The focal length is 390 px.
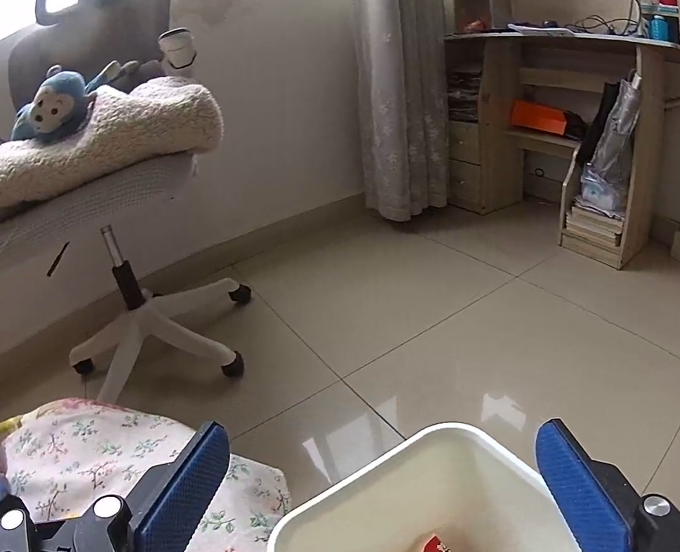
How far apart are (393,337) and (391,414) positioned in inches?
9.17

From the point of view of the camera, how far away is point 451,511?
367mm

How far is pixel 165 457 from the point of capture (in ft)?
1.209

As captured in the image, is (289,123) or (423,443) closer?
(423,443)

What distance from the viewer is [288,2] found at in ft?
3.730

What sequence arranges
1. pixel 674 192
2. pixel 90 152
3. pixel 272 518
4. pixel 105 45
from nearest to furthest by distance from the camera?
1. pixel 272 518
2. pixel 90 152
3. pixel 105 45
4. pixel 674 192

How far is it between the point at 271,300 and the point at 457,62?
1.137 m

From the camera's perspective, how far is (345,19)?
1258mm

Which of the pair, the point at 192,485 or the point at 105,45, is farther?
the point at 105,45

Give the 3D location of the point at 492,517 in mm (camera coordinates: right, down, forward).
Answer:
(155, 250, 327)

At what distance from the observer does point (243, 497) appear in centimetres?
31.2

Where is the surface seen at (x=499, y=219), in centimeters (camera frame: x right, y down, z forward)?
(59.7, -22.3, 138.8)

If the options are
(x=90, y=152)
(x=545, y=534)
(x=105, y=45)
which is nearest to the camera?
(x=545, y=534)

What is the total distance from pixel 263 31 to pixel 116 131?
0.879 meters

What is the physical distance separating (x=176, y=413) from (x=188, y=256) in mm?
664

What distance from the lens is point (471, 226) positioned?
53.68 inches

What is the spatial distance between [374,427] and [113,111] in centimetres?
71.6

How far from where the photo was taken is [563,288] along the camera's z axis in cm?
95.3

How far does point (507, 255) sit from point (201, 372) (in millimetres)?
949

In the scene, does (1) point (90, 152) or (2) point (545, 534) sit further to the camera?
(1) point (90, 152)

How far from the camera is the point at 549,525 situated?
254 millimetres

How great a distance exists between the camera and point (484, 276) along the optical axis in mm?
1062

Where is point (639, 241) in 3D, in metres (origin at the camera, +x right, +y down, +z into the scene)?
(0.965, -0.144, 1.004)
